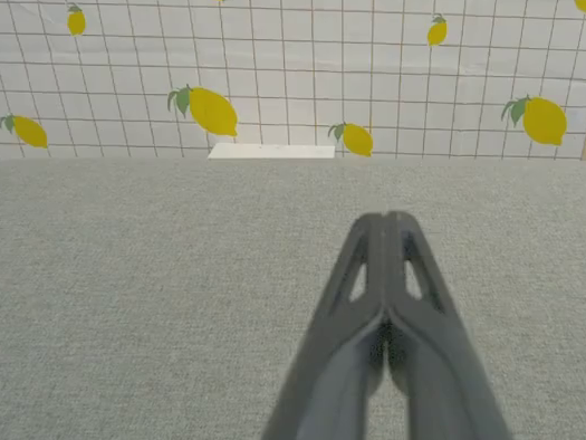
[INFO] farther target (the surface at (288, 22), the surface at (102, 288)): the surface at (288, 22)
[INFO] the lemon-print panel located at (234, 10)/the surface at (165, 219) farther from lens: the lemon-print panel located at (234, 10)
[INFO] closer: the surface at (376, 49) or the surface at (67, 408): the surface at (67, 408)
[INFO] the surface at (116, 208) camera distance: 42 centimetres
[INFO] depth at the surface at (578, 122): 92 centimetres
